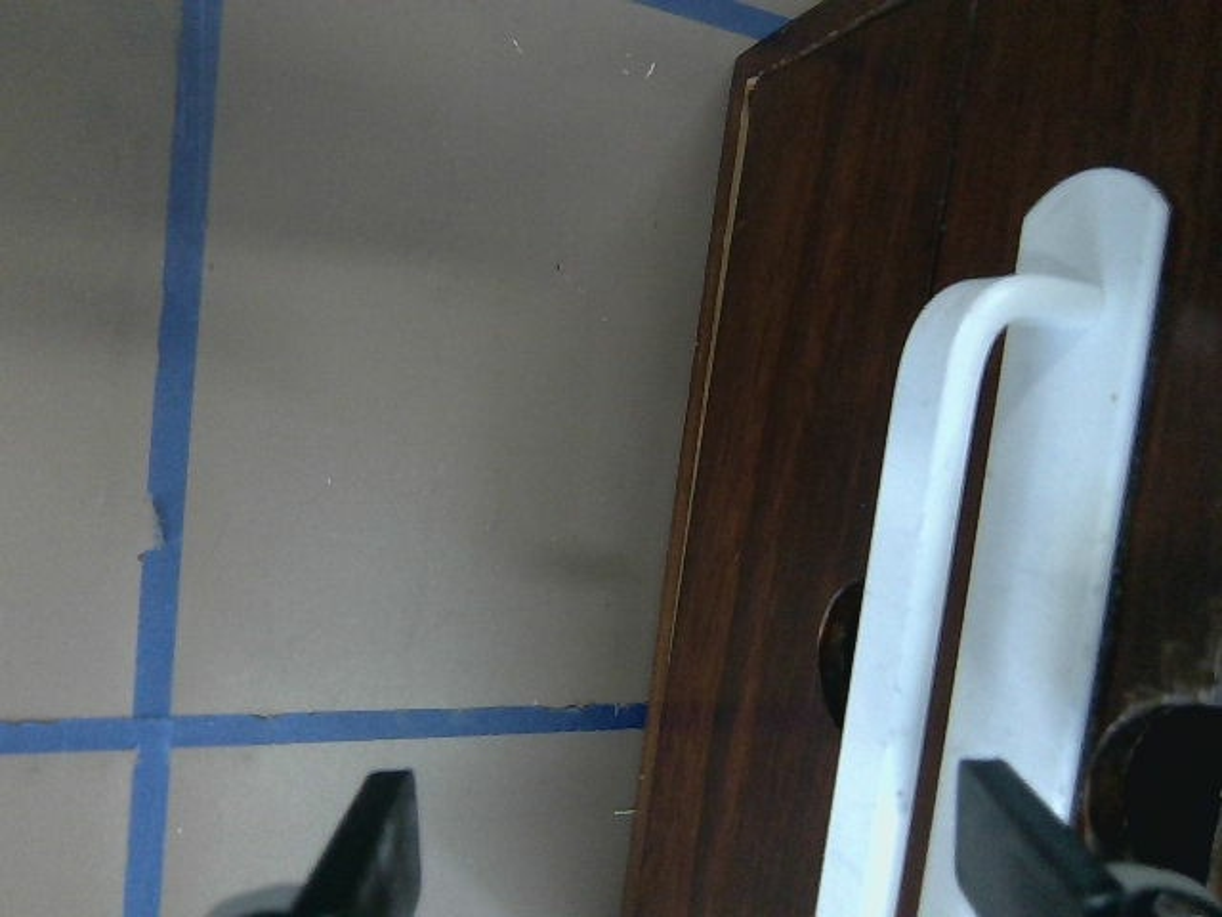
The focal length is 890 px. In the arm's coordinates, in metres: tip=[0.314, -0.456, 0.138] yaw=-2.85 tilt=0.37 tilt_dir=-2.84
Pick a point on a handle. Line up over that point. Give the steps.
Handle: at (1075, 306)
Going straight down, the gripper lands at: (499, 598)
Gap right in the picture ≈ 0.065 m
Gap up in the picture ≈ 0.083 m
Picture right, in the arm's axes = (cos(yaw), sin(yaw)) = (cos(-2.85), sin(-2.85)) = (-0.958, -0.287)
Picture up, in the arm's axes = (-sin(yaw), cos(yaw)) = (0.287, -0.958)
Move = gap right × picture right + gap up × picture up = 0.065 × (-0.958, -0.287) + 0.083 × (0.287, -0.958) = (-0.038, -0.098) m
Target = tip + move = (0.314, -0.456) + (-0.038, -0.098) = (0.276, -0.554) m
Length of the move = √((-0.038)² + (-0.098)²) = 0.105 m
Lined up before moving (within 0.02 m)? 0.105 ≥ 0.02, so no
